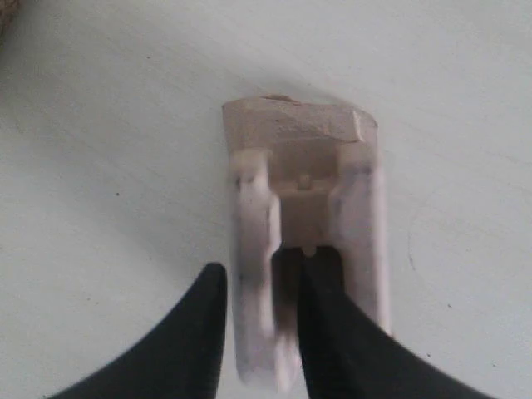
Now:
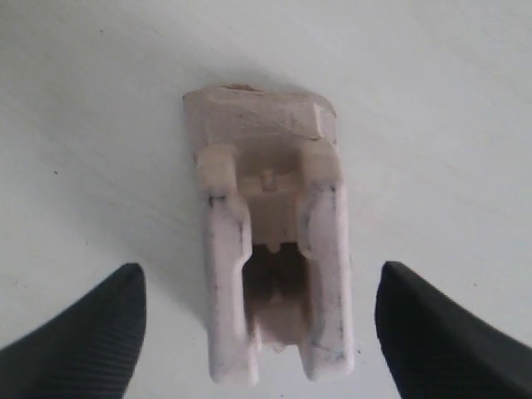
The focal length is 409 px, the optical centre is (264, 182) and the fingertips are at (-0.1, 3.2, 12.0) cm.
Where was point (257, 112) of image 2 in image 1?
[294, 117]
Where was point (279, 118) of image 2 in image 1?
[317, 122]
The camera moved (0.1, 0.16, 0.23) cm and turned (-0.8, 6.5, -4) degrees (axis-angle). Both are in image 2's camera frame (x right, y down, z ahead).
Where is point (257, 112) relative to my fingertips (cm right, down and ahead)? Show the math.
Match in image 1: (294, 117)
Lens distortion: small
Corrected for the turn = (294, 117) rotated by (0.8, -6.5, 4) degrees = (252, 112)
Disparity in x = 252 - 257 = -5 px, too small to triangulate
Estimated depth ≈ 16.2 cm
Right of the camera = (x - centre x) * depth / focal length = (257 - 264) * 16.2 / 409 = -0.3 cm
Down from the camera = (y - centre y) * depth / focal length = (112 - 182) * 16.2 / 409 = -2.8 cm
From the fingertips = (right, down, depth) - fingertips = (-0.3, -2.8, 16.2) - (-0.1, 3.2, 12.0) = (-0.2, -6.0, 4.2) cm
Would closing now pinch that exact spot? no
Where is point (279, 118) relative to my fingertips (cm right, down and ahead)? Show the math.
Match in image 1: (317, 122)
Lens distortion: small
Corrected for the turn = (317, 122) rotated by (0.8, -6.5, 4) degrees = (275, 119)
Disparity in x = 275 - 279 = -4 px, too small to triangulate
Estimated depth ≈ 16.1 cm
Right of the camera = (x - centre x) * depth / focal length = (279 - 264) * 16.1 / 409 = 0.6 cm
Down from the camera = (y - centre y) * depth / focal length = (118 - 182) * 16.1 / 409 = -2.5 cm
From the fingertips = (right, down, depth) - fingertips = (0.6, -2.5, 16.1) - (-0.1, 3.2, 12.0) = (0.7, -5.7, 4.1) cm
Would closing now pinch that exact spot? no
